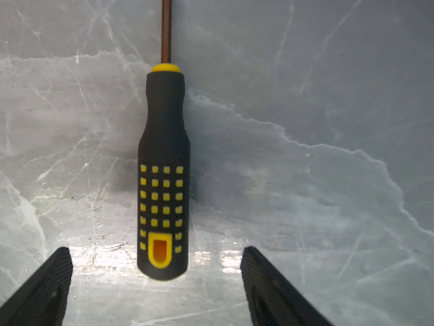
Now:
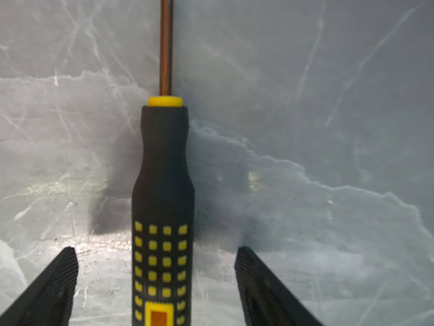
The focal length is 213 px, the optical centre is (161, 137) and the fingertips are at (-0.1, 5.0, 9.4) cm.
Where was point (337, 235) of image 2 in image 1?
[316, 188]
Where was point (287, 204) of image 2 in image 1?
[271, 161]
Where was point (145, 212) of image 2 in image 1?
[148, 157]
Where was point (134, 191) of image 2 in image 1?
[139, 148]
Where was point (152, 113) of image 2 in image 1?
[154, 77]
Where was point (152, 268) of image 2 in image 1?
[154, 203]
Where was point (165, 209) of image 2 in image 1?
[165, 153]
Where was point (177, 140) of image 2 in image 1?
[175, 100]
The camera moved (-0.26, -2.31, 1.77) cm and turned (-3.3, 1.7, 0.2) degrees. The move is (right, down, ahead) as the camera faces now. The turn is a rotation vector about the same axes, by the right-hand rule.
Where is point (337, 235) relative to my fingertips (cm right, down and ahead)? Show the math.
Match in image 1: (316, 188)
Lens distortion: small
With the camera's turn undone = (316, 188) rotated by (3.3, -1.7, -0.2) degrees = (305, 174)
Shift in y = 174 − 235 = -61 px
Pixels from centre = 174 − 137 = 37 px
Depth = (focal length × move down − pixels from centre × move ahead) / shift = (213 × (-2.31) − 37 × 1.77) / (-61) = (-492.03 − 65.49) / (-61) = -557.52 / (-61) = 9.1 cm
Right of the camera ≈ 7.6 cm
Down from the camera ≈ 3.9 cm
From the fingertips = (right, down, depth) − fingertips = (7.6, 3.9, 9.1) − (-0.1, 5.0, 9.4) = (7.7, -1.1, -0.3) cm
Between the fingers? no
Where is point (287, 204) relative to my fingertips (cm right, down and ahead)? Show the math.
Match in image 1: (271, 161)
Lens distortion: small
With the camera's turn undone = (271, 161) rotated by (3.3, -1.7, -0.2) degrees = (263, 148)
Shift in y = 148 − 204 = -56 px
Pixels from centre = 148 − 137 = 11 px
Depth = (focal length × move down − pixels from centre × move ahead) / shift = (213 × (-2.31) − 11 × 1.77) / (-56) = (-492.03 − 19.47) / (-56) = -511.5 / (-56) = 9.1 cm
Right of the camera ≈ 5.4 cm
Down from the camera ≈ 2.7 cm
From the fingertips = (right, down, depth) − fingertips = (5.4, 2.7, 9.1) − (-0.1, 5.0, 9.4) = (5.5, -2.3, -0.3) cm
Between the fingers? no
